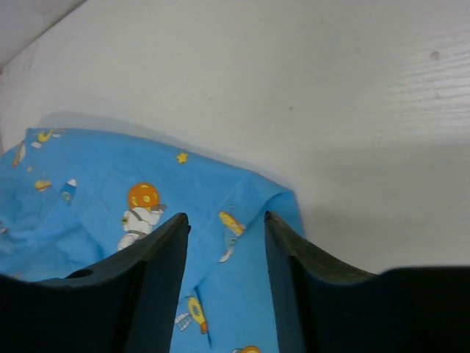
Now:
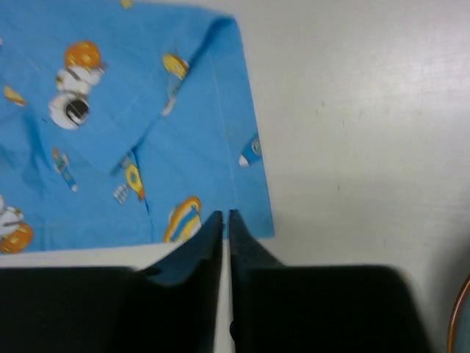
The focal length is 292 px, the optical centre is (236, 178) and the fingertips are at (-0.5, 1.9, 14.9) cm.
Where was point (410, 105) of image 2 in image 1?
out of view
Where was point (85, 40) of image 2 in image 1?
[145, 182]
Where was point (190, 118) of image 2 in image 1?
[248, 272]
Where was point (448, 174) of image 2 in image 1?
out of view
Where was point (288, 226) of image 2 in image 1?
out of view
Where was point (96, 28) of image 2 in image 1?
[154, 173]
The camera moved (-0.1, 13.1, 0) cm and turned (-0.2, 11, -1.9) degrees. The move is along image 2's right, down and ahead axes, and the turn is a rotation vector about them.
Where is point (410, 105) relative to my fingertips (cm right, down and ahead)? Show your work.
In image 1: out of view, so can't triangulate
Depth by eye ≈ 17.7 cm
Right of the camera ≈ 10.7 cm
Down from the camera ≈ -4.5 cm
From the fingertips = (right, down, depth) - fingertips = (10.7, -4.5, 17.7) - (-0.5, 1.9, 14.9) = (11.2, -6.4, 2.8) cm
Would the fingertips close on that exact spot? no
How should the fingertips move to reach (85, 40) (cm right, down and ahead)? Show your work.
In image 1: (145, 182)
Lens distortion: small
Without the rotation = (145, 182) rotated by (0.2, -11, 1.9) degrees = (79, 177)
Parallax in y = 177 - 40 = 137 px
Pixels from centre = 177 - 178 = -1 px
Depth = (focal length * move down - pixels from centre * move ahead) / parallax = (292 * 13.1 - (-1) * 0) / 137 = (3825.2 - 0) / 137 = 3825.2 / 137 = 27.9 cm
Right of the camera ≈ -14.6 cm
Down from the camera ≈ -13.5 cm
From the fingertips = (right, down, depth) - fingertips = (-14.6, -13.5, 27.9) - (-0.5, 1.9, 14.9) = (-14.1, -15.4, 13.0) cm
Would the fingertips close on that exact spot? no
